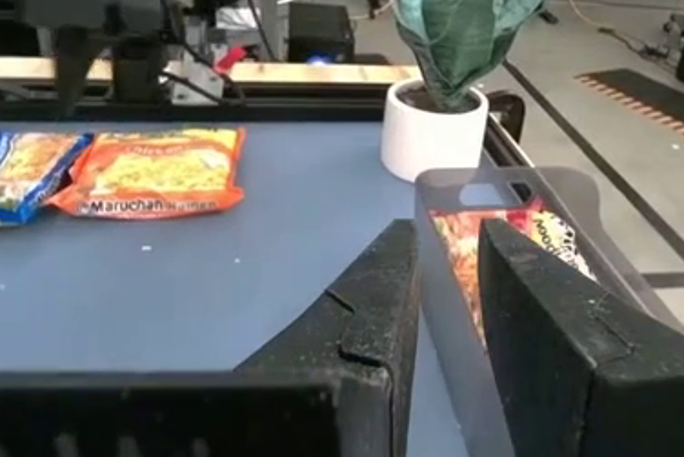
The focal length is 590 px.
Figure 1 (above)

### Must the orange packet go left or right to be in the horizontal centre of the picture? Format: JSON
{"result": "right"}

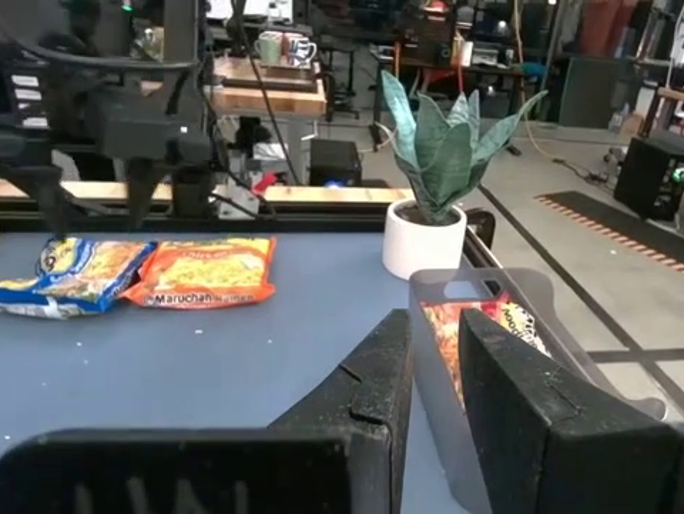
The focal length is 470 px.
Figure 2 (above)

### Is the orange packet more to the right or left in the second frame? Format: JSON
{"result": "left"}

